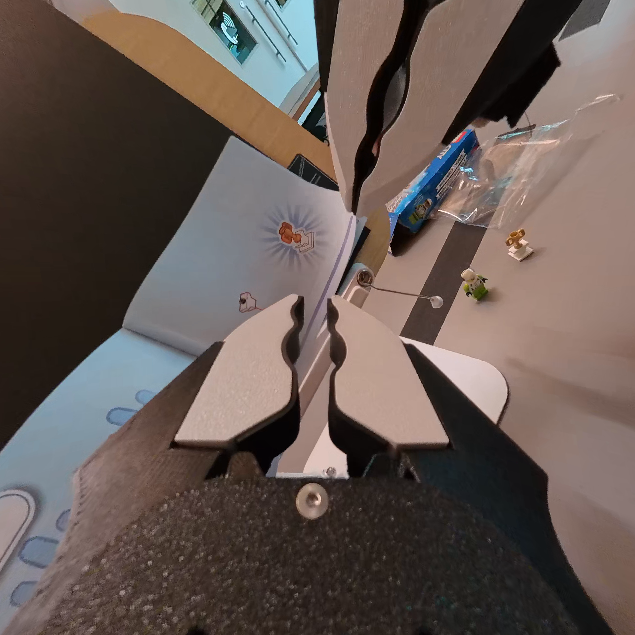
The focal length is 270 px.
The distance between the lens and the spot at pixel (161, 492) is 5.3 centimeters.
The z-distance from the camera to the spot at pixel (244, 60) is 386.6 centimeters.
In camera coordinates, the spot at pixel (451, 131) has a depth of 10.5 centimeters.
